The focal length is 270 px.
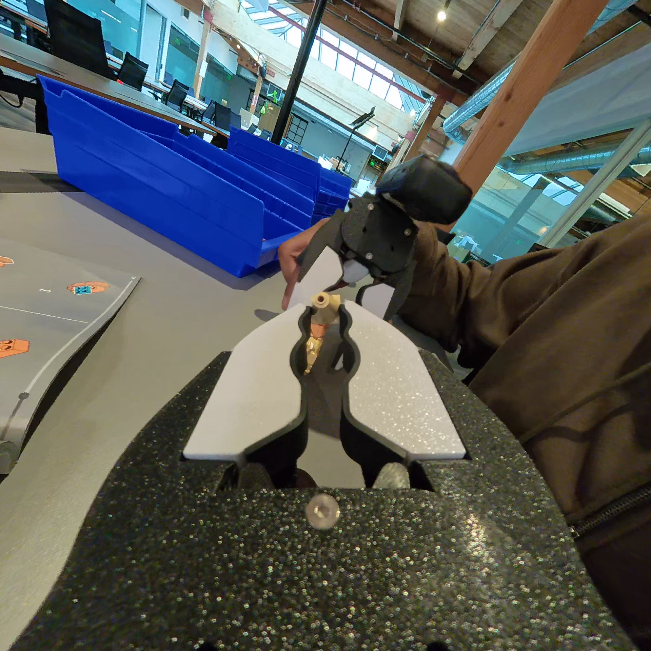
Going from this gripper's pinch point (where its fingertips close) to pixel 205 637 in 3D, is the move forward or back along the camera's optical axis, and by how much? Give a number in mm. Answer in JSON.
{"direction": "back", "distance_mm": 107}

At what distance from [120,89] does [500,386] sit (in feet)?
10.09

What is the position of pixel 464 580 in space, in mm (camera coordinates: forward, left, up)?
(42, -21, -39)

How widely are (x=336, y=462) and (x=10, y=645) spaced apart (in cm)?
15.5

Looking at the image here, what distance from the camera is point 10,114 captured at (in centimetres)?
245.7

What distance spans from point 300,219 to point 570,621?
1.681 ft

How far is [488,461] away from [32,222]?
391mm

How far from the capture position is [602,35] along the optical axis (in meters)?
2.75

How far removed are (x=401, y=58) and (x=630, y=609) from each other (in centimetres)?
650.5

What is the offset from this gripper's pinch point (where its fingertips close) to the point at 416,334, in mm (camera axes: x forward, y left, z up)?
(324, -156, -24)

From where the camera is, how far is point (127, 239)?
0.31m

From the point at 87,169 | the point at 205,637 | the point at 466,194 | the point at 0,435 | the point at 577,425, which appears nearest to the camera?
the point at 205,637

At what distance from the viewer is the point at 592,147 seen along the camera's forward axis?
10.944 feet

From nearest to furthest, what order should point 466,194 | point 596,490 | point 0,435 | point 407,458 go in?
point 407,458 → point 0,435 → point 466,194 → point 596,490

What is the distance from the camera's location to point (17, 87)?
1.27 metres

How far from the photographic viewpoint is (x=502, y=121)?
139.4 centimetres

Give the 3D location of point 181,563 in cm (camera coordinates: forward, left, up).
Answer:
(4.4, 2.3, -3.8)

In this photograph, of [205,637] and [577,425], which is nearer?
[205,637]

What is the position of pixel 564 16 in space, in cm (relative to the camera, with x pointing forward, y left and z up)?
(119.9, -104.8, 135.6)

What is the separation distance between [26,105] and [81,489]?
4485 millimetres

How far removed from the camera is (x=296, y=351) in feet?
0.32

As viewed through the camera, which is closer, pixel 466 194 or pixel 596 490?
pixel 466 194

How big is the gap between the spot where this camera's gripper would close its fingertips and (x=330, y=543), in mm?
109

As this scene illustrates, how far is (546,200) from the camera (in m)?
4.13

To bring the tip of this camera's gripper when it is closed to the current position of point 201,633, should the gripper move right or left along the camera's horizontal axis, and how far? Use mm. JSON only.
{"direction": "left", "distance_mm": 16}

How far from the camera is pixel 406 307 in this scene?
427 mm

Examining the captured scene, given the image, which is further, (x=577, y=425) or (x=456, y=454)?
(x=577, y=425)
